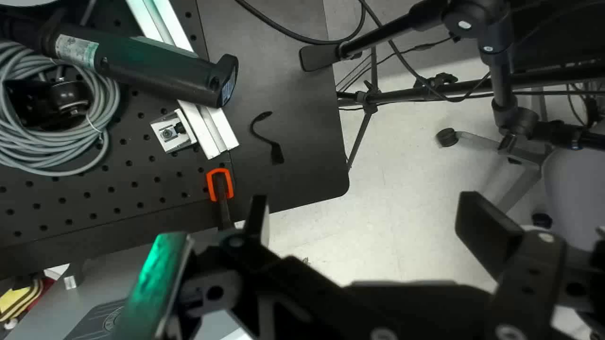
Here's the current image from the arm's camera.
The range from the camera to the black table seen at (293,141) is 0.455 metres.
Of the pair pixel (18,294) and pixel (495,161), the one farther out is pixel (495,161).
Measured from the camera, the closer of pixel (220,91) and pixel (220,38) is pixel (220,91).
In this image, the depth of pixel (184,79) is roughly 0.328 metres.
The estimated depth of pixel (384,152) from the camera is 1.275 metres.
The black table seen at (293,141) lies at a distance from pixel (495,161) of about 1.249 metres.
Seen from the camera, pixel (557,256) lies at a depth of 0.104 metres.
